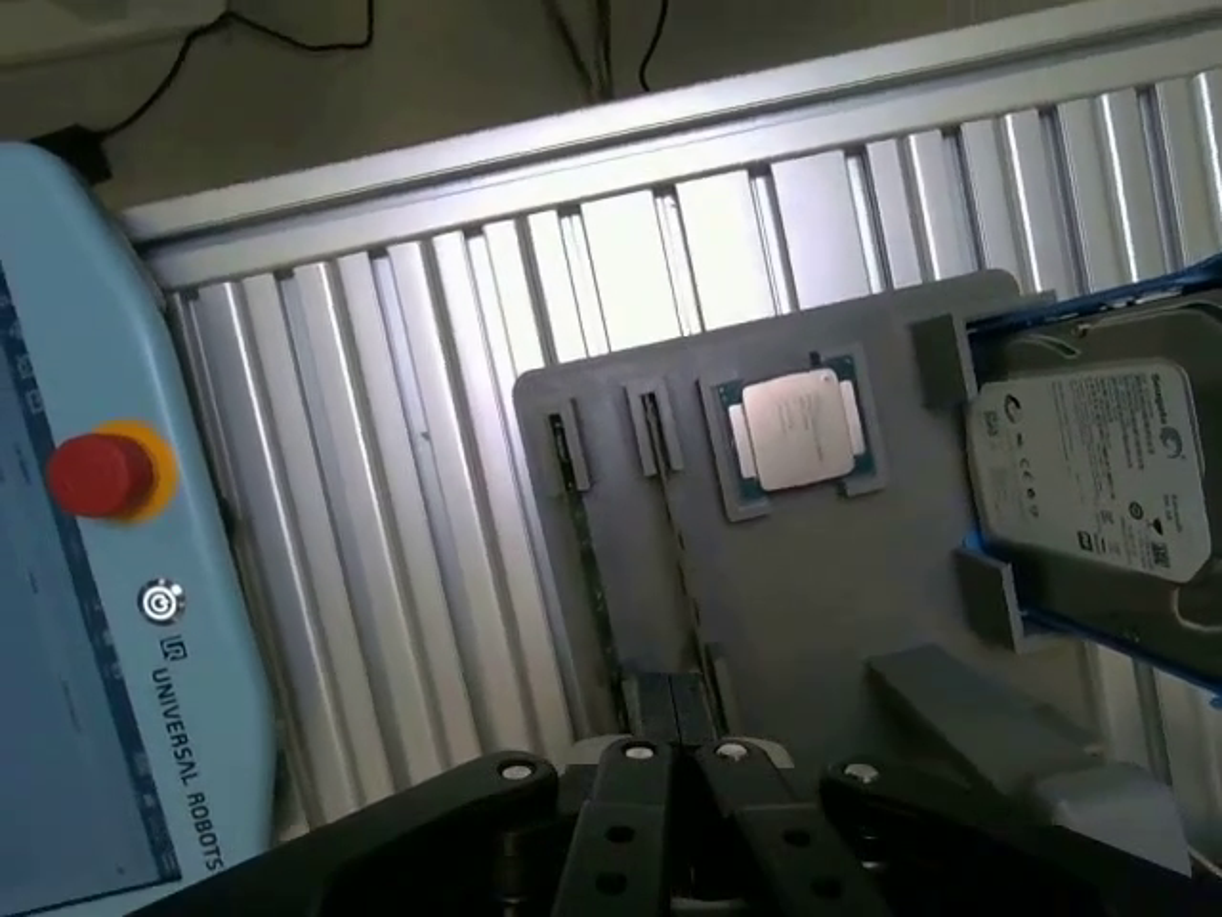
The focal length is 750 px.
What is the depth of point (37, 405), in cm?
27.2
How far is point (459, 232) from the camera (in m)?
0.307
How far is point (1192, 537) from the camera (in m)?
0.188
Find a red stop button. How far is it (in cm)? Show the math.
Position in the image: (100, 472)
Edge pixels: (102, 434), (102, 518)
Apparent span = 518 - 434 = 84 px
Real span ~ 2.8 cm
Depth = focal length * real span / apparent span = 750 * 2.8 / 84 = 25.0 cm
